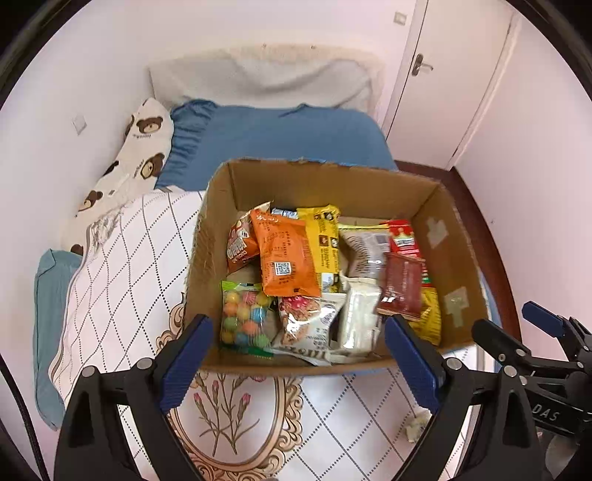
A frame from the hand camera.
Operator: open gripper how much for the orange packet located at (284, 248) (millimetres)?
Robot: 52 mm
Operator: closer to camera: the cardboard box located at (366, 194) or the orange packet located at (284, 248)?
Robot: The orange packet
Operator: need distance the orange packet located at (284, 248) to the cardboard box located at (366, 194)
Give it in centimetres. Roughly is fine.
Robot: 15 cm
